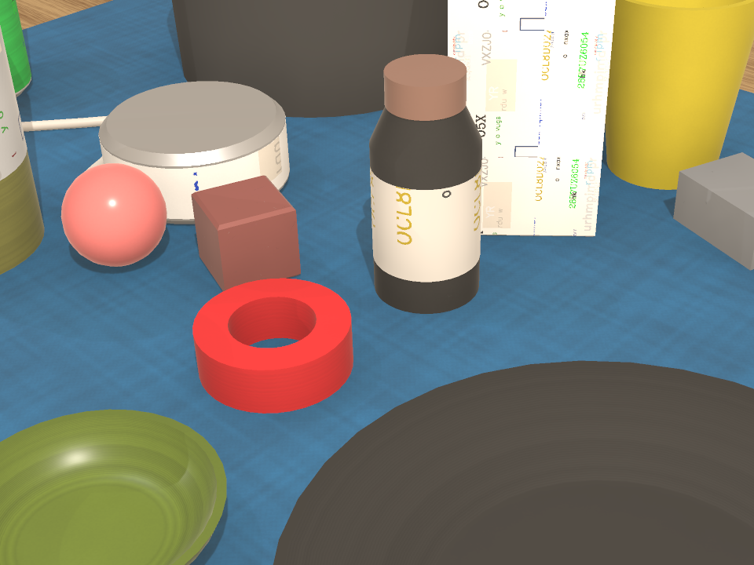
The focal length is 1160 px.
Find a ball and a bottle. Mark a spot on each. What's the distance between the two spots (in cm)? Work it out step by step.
Ball: pixel (114, 214), depth ≈ 45.9 cm
Bottle: pixel (426, 187), depth ≈ 42.0 cm
Offset across the image ≈ 12.2 cm
Depth offset = 45.9 − 42.0 = 3.9 cm
Straight-line distance = √(offset across the image² + depth offset²) = √(12.2² + 3.9²) = 12.8 cm
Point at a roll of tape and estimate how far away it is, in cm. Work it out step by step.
Position in the image: (280, 368)
Edge pixels: (196, 354), (352, 337)
Apparent size = √((352 − 196)² + (354 − 337)²) = 157 px
Physical size ≈ 5.5 cm
Distance = focal length × physical size ÷ apparent size = 1160 × 5.5 ÷ 157 = 40.6 cm
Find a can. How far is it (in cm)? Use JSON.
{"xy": [198, 139], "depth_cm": 50.6}
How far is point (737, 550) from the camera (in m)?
0.339
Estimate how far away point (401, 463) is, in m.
0.359
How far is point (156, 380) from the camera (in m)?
0.421
